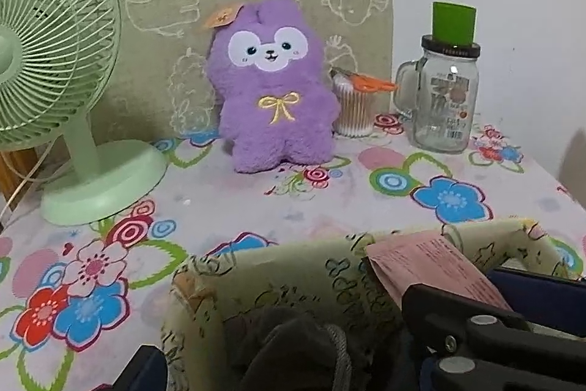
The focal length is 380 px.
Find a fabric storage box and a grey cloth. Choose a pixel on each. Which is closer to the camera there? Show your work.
Fabric storage box: at (323, 276), depth: about 17.9 cm
Grey cloth: at (299, 364), depth: about 15.3 cm
Compare the depths: 15.3 < 17.9
Closer to the camera: grey cloth
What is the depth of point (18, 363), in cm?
23.5
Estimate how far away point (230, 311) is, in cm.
18.7
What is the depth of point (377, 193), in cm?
37.3
